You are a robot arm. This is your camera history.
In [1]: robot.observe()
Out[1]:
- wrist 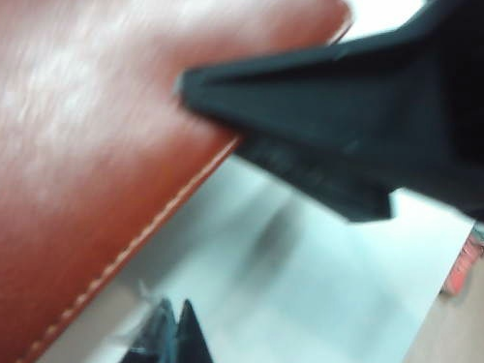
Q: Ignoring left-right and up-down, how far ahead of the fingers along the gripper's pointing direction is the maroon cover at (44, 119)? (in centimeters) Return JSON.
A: {"estimate_cm": 3.3}
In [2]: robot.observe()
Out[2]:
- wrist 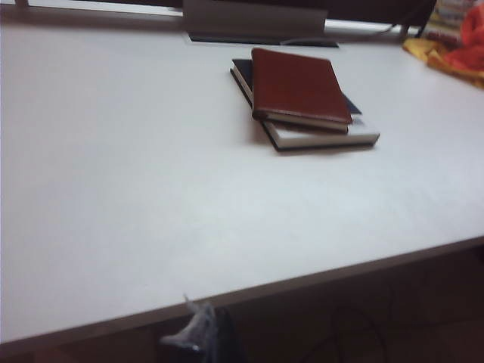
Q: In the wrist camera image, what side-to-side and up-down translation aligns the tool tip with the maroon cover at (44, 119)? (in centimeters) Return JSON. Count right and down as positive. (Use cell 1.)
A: {"right_cm": -3.4, "down_cm": -3.0}
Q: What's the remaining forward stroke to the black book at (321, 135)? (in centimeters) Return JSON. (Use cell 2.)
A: {"estimate_cm": 41.1}
